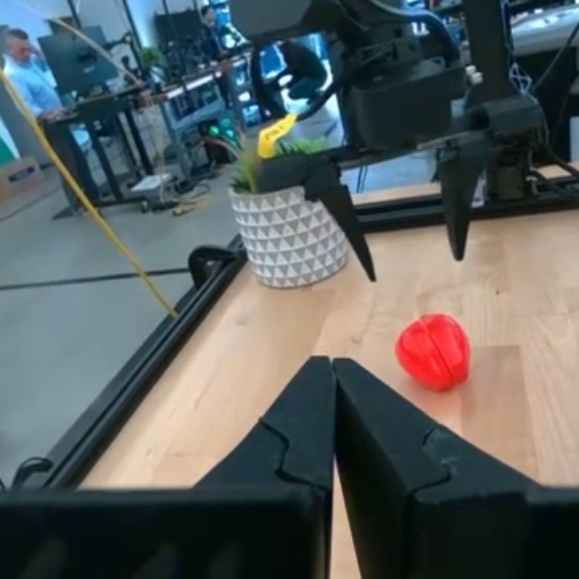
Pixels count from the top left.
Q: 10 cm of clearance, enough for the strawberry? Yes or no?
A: Yes.
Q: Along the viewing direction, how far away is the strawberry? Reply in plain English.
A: Measured from the camera, the strawberry is 40.7 cm away.
